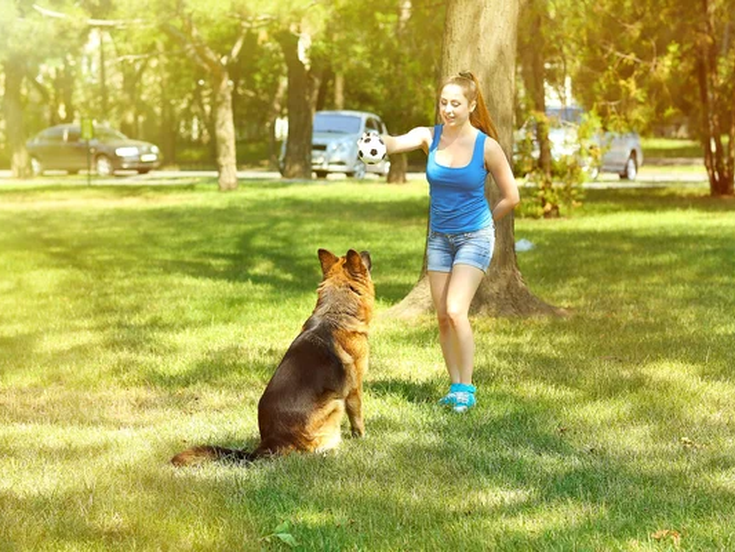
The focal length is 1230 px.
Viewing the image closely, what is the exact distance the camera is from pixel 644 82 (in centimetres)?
2247

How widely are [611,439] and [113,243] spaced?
41.6 ft

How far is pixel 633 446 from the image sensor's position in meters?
6.35

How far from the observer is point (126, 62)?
156 ft

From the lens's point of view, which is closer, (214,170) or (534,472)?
(534,472)

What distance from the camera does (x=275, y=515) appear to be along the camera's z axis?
16.9 feet

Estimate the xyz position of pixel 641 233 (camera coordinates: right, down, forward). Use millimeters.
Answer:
(4048, -621, 18210)

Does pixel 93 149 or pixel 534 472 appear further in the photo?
pixel 93 149

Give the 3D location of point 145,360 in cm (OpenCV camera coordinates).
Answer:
(-165, 63, 910)

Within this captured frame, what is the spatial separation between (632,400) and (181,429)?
273cm

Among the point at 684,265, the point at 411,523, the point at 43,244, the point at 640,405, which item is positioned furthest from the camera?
the point at 43,244

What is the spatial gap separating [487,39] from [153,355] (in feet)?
12.9

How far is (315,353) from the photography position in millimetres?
5907

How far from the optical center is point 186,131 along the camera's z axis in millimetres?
66442

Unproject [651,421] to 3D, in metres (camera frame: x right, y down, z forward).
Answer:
(1.60, 0.82, 6.94)

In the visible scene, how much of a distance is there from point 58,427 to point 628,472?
10.5ft

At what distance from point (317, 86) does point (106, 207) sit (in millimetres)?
14356

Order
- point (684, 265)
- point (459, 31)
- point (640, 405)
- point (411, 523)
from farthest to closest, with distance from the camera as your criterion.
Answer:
point (684, 265) > point (459, 31) > point (640, 405) > point (411, 523)

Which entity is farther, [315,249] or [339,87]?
[339,87]

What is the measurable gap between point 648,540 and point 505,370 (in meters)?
3.75

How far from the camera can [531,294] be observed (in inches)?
442

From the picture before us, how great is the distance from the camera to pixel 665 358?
29.3ft

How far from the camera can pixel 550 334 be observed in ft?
33.0
